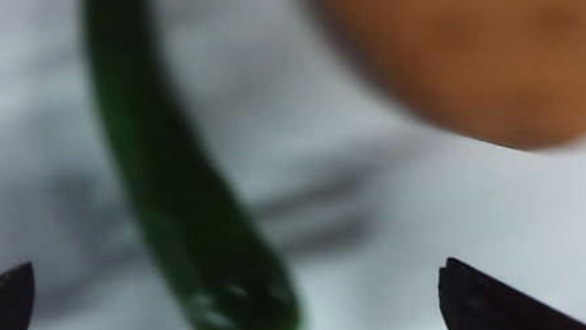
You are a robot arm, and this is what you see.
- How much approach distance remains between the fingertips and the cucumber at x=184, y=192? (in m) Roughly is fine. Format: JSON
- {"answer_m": 0.03}
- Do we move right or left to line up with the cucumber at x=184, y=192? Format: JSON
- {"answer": "left"}
